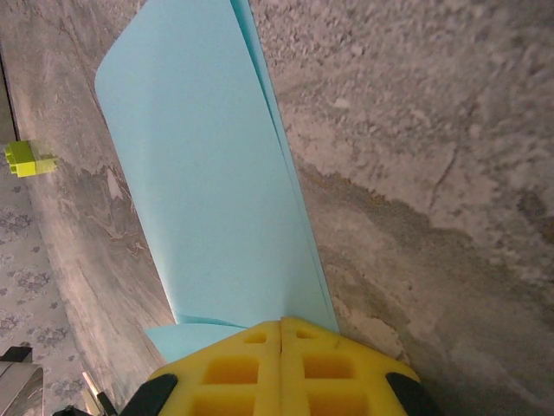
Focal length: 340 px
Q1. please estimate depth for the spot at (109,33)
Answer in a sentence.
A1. The estimated depth of the spot at (109,33) from the camera is 5.3 inches.

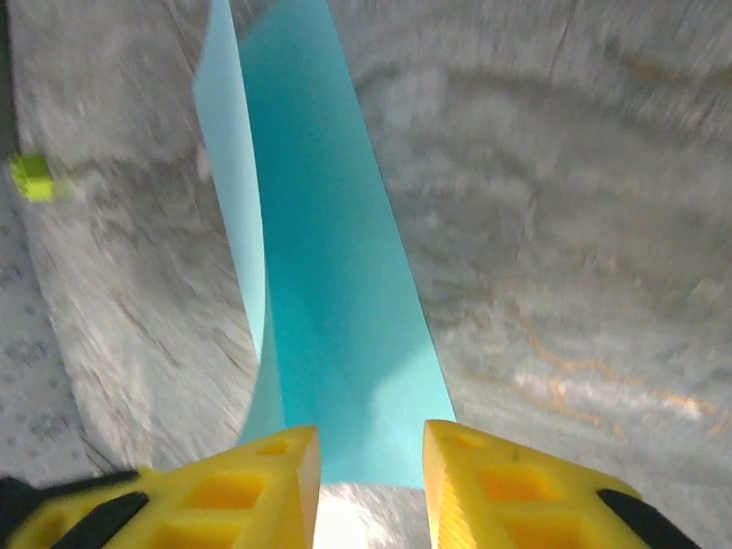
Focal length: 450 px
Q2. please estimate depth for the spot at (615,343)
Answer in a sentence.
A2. The estimated depth of the spot at (615,343) from the camera is 4.5 inches.

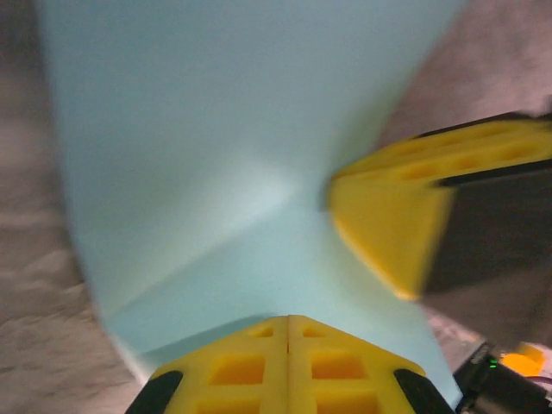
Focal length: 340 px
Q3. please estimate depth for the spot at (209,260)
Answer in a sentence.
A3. The estimated depth of the spot at (209,260) from the camera is 3.6 inches.

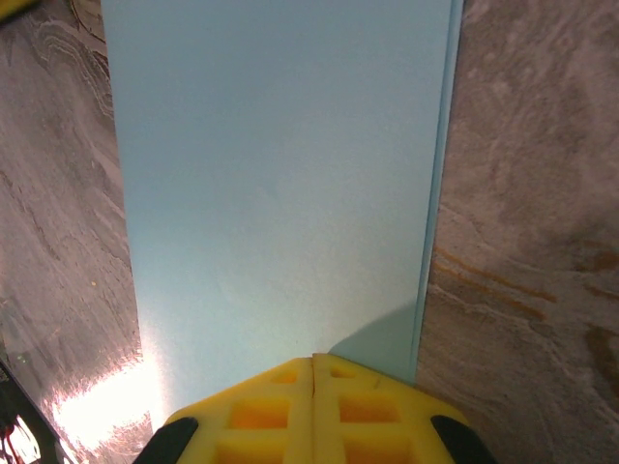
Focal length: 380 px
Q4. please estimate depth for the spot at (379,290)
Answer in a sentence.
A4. The estimated depth of the spot at (379,290) from the camera is 3.1 inches.

